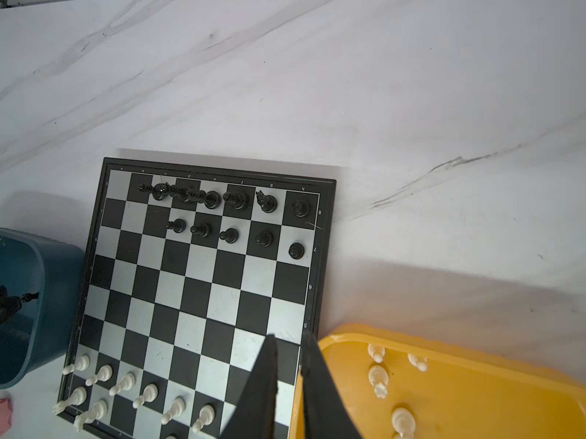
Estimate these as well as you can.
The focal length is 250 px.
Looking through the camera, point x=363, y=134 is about 26.7 cm away.
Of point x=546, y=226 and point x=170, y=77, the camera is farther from point x=170, y=77.
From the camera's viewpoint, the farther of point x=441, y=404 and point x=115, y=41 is point x=115, y=41.
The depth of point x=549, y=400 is 21.4 cm.
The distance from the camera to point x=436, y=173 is 24.8 cm.
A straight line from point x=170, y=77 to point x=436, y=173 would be 36.0 cm long.
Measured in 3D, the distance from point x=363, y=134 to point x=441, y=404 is 25.2 cm.
